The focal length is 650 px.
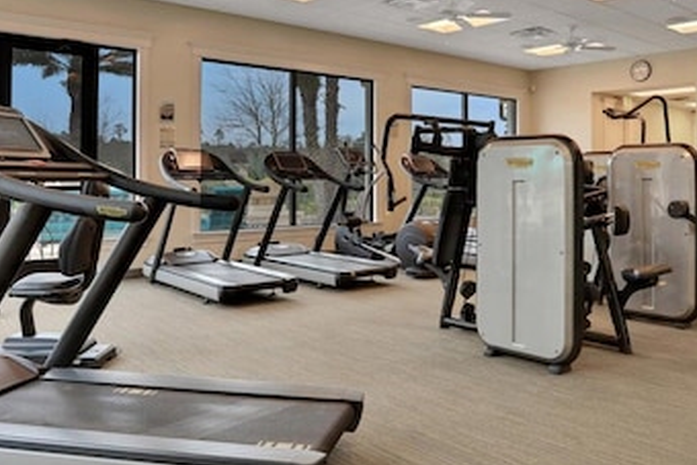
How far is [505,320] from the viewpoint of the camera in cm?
381

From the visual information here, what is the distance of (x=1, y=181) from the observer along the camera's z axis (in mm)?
2216

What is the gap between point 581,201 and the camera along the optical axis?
3.47 meters

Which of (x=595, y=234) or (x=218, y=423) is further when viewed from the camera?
(x=595, y=234)

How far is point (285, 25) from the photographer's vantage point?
881 centimetres

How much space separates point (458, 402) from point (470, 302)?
2059 mm

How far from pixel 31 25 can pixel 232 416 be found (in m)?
5.87

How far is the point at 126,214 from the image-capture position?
212 cm

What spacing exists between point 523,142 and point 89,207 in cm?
242

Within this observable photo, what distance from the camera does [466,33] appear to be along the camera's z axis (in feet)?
30.0

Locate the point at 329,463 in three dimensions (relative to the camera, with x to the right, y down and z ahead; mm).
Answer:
(-61, 851, 2538)

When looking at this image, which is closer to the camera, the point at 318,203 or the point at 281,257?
the point at 281,257

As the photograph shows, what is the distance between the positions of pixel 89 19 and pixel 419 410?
613cm

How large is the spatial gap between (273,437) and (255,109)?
706 cm

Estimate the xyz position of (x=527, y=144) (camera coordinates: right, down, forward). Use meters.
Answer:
(1.04, -0.51, 3.65)

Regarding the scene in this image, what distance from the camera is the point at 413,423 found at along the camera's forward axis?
9.55ft

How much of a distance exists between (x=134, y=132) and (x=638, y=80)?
308 inches

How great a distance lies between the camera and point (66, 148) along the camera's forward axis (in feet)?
9.19

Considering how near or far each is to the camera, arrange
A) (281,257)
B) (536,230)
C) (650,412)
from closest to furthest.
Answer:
(650,412), (536,230), (281,257)

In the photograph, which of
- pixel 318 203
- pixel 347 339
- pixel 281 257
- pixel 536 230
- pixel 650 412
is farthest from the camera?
pixel 318 203

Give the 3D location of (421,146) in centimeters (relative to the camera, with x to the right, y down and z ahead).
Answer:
(48, -57, 418)

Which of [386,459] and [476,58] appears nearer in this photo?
[386,459]

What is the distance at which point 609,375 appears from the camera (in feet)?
11.5
